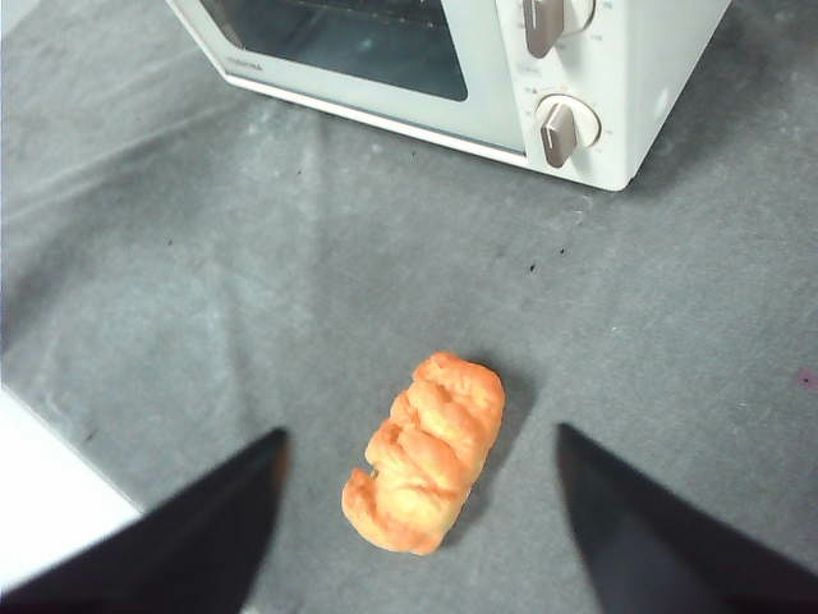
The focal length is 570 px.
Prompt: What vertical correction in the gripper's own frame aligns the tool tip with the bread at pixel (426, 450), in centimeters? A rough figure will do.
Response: Down by 10 cm

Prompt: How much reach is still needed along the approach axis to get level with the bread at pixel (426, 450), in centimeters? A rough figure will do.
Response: Roughly 14 cm

